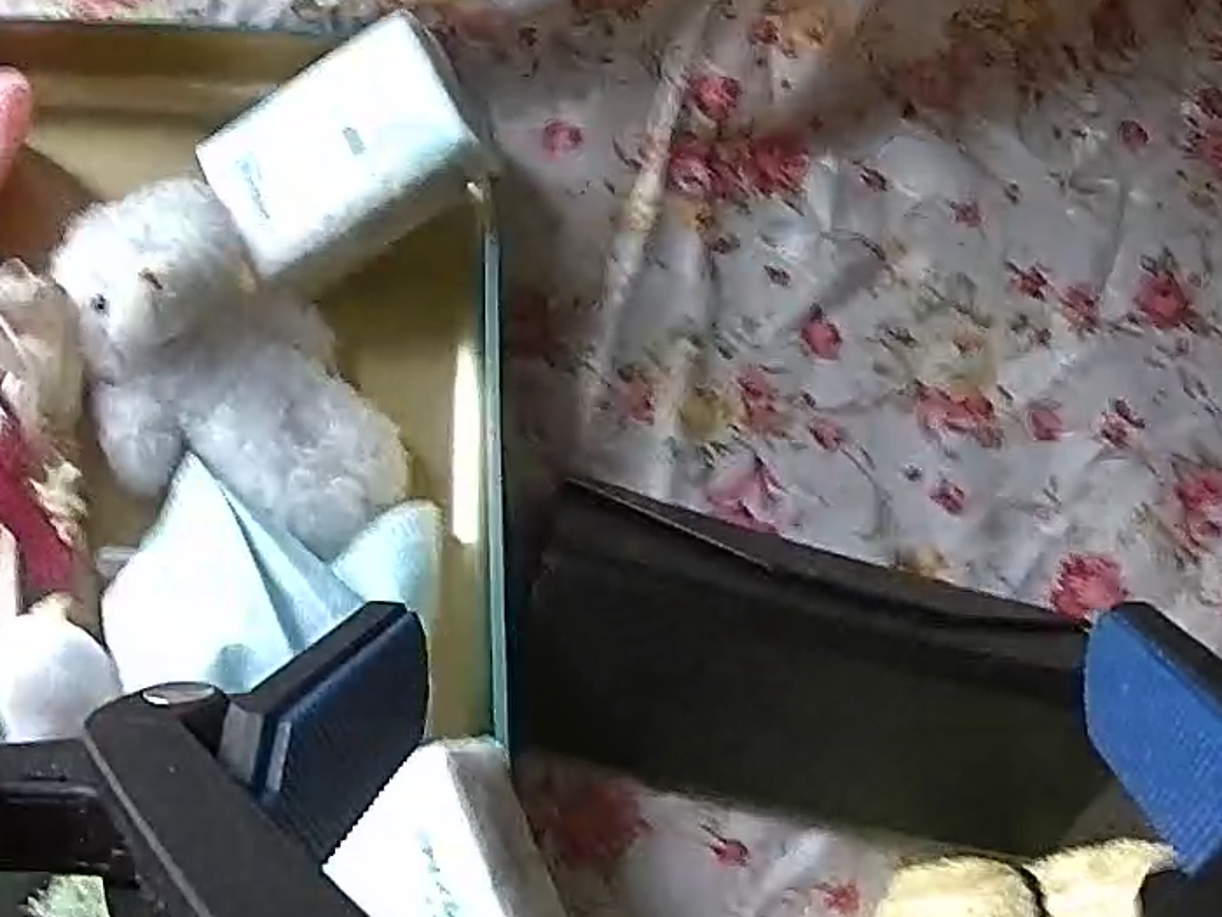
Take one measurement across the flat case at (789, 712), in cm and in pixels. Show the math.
Physical size ≈ 6.9 cm
Endpoints: (763, 808), (833, 555)
Size in the image = √((833 - 763)² + (808 - 555)²) = 263 px
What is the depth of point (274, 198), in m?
0.334
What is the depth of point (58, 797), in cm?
8.6
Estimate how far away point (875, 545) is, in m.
0.377
